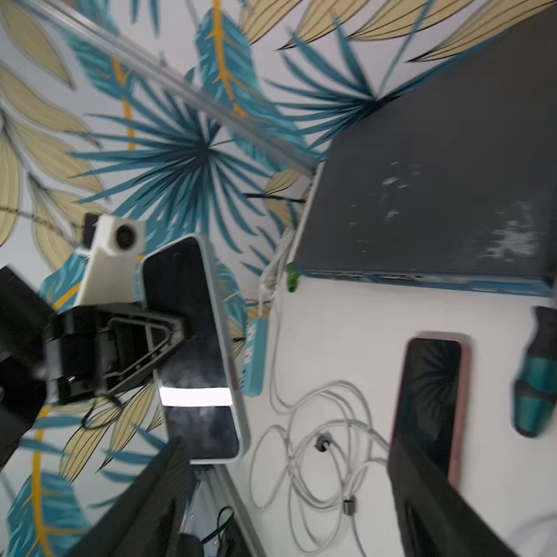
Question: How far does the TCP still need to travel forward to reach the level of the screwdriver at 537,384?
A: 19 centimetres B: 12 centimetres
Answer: B

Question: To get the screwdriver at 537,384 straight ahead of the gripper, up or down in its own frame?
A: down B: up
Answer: A

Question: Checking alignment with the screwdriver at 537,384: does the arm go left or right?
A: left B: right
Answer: B

